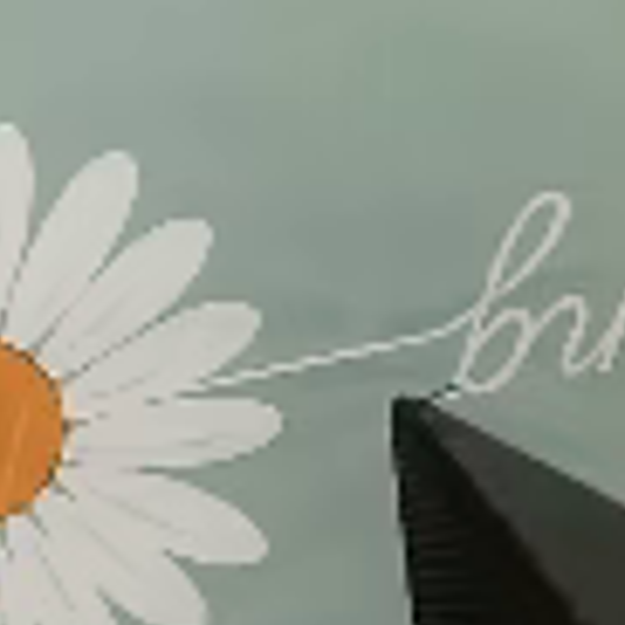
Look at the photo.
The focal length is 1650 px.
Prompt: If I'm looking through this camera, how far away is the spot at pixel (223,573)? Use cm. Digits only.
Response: 33.5

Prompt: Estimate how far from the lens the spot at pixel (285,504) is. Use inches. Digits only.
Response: 13.2

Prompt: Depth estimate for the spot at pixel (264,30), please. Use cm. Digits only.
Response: 31.5

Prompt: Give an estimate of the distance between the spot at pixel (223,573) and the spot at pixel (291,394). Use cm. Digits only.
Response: 3.9

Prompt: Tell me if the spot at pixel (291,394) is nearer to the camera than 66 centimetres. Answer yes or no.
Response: yes

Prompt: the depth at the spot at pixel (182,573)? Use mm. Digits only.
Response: 334

